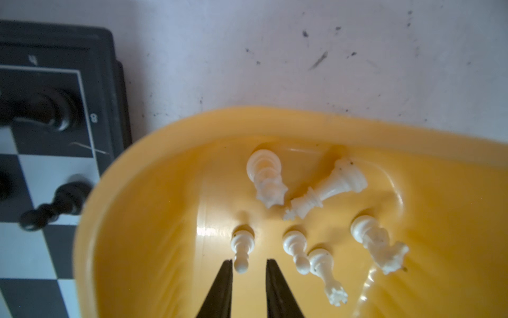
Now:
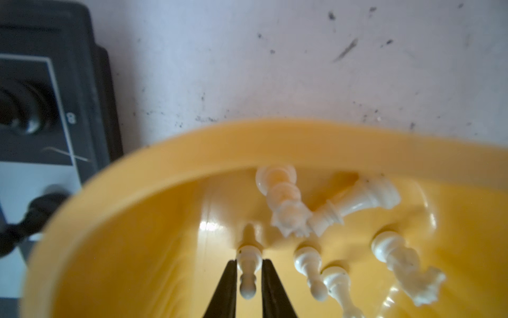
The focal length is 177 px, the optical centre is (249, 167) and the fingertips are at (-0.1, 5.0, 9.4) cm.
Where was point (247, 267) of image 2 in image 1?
[241, 248]
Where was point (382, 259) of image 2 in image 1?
[359, 240]
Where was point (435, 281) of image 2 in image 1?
[400, 252]
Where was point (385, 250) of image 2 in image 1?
[361, 231]
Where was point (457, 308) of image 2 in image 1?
[428, 283]
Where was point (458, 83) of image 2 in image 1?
[413, 86]
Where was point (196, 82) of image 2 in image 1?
[195, 88]
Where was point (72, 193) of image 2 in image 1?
[92, 181]
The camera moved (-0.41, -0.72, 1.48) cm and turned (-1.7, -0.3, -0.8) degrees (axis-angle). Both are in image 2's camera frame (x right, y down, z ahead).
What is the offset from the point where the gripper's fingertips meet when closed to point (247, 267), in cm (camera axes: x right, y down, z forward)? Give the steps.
In image 1: (241, 248)
Lens distortion: small
Corrected for the turn = (241, 248) rotated by (1.7, 0.3, 0.8) degrees = (241, 242)
Disparity in y = 242 - 267 = -25 px
Pixels from centre = 242 - 167 = 75 px
Depth = (focal length · move down - pixels from centre · move ahead) / disparity = (177 · (-0.72) - 75 · 1.48) / (-25) = (-127.44 - 111) / (-25) = -238.44 / (-25) = 9.5 cm
Right of the camera ≈ -0.1 cm
Down from the camera ≈ 5.0 cm
From the fingertips = (right, down, depth) - fingertips = (-0.1, 5.0, 9.5) - (-0.1, 5.0, 9.4) = (0.0, 0.0, 0.1) cm
Would the fingertips close on that exact spot? yes
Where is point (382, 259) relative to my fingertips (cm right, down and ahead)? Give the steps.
In image 1: (359, 240)
Lens distortion: small
Corrected for the turn = (359, 240) rotated by (1.7, 0.3, 0.8) degrees = (358, 236)
Disparity in x = 358 - 382 = -24 px
Pixels from centre = 358 - 249 = 109 px
Depth = (focal length · move right - pixels from centre · move ahead) / disparity = (177 · (-0.41) - 109 · 1.48) / (-24) = (-72.57 - 161.32) / (-24) = -233.89 / (-24) = 9.7 cm
Right of the camera ≈ 7.4 cm
Down from the camera ≈ 4.7 cm
From the fingertips = (right, down, depth) - fingertips = (7.4, 4.7, 9.7) - (-0.1, 5.0, 9.4) = (7.5, -0.3, 0.3) cm
Would the fingertips close on that exact spot? no
